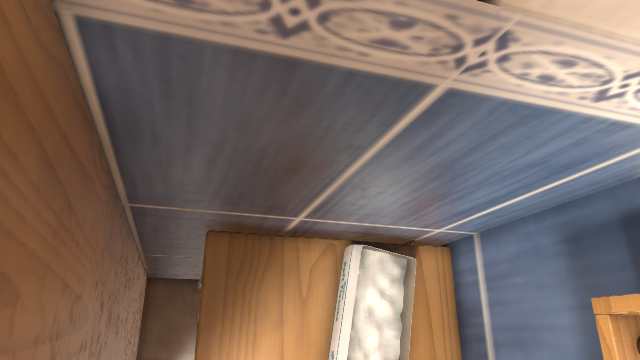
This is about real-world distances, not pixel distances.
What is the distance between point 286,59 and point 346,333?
0.52m

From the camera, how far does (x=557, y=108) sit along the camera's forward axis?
0.38 m

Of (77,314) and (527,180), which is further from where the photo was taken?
(527,180)

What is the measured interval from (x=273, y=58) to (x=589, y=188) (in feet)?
1.59

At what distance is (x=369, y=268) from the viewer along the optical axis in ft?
2.60

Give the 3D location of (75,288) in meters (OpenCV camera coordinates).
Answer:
(-0.227, 0.101, 0.406)

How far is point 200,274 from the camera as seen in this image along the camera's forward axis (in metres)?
1.35

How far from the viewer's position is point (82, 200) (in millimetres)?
395

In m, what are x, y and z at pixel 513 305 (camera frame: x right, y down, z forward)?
(0.318, 0.206, 0.718)

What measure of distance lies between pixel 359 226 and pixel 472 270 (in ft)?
0.79

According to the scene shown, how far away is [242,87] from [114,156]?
0.708 ft

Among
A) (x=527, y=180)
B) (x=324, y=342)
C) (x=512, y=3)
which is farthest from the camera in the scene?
(x=324, y=342)

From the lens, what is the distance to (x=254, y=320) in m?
0.73

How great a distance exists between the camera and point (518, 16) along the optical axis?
0.885 feet

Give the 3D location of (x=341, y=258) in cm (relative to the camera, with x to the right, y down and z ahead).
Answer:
(4.0, 14.6, 81.4)

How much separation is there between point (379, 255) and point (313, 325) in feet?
0.56

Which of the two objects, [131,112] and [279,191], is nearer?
[131,112]

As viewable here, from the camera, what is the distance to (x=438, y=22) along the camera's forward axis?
275 millimetres

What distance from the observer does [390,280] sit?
0.79 meters

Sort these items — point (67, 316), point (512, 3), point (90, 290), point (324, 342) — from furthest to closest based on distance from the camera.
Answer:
point (324, 342) > point (90, 290) > point (67, 316) > point (512, 3)

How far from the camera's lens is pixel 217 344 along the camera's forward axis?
701 millimetres

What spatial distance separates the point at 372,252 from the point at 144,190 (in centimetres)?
41.3

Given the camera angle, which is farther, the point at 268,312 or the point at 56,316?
the point at 268,312
